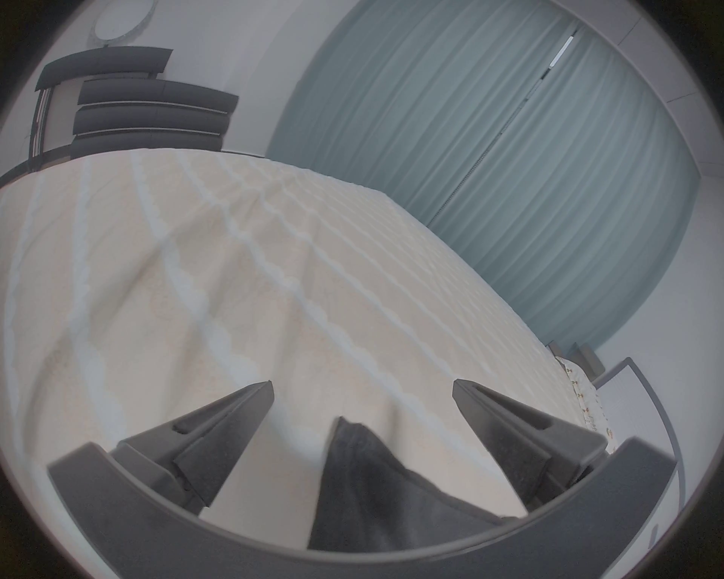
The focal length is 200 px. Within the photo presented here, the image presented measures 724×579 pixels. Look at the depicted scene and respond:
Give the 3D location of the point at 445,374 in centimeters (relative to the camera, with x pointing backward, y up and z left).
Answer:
(-19.4, -9.2, -9.2)

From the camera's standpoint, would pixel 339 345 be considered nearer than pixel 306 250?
Yes

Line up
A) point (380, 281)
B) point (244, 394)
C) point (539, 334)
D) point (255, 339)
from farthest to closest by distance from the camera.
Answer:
1. point (539, 334)
2. point (380, 281)
3. point (255, 339)
4. point (244, 394)

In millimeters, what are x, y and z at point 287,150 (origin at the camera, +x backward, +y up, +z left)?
(-1416, 1213, 647)

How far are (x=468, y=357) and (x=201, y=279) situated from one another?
0.313 m

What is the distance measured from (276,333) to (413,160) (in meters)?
1.313

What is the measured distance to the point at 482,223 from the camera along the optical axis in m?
1.039

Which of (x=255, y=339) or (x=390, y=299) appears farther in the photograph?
(x=390, y=299)

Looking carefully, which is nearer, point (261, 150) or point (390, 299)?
point (390, 299)

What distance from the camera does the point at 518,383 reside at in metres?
0.287

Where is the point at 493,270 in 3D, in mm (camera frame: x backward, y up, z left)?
(-1110, 124, -846)

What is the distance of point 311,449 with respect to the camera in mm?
86

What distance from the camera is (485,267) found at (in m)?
1.126

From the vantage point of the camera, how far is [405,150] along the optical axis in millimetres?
1059

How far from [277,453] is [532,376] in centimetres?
56.4

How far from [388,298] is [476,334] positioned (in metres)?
0.205

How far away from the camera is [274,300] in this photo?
0.144 m

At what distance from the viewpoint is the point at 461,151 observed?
92.9 centimetres

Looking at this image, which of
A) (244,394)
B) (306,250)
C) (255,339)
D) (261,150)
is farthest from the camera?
(261,150)

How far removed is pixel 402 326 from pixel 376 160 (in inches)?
51.43

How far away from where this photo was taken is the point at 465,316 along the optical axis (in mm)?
347

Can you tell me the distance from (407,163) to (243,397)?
4.472ft

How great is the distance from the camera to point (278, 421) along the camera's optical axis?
0.088 meters
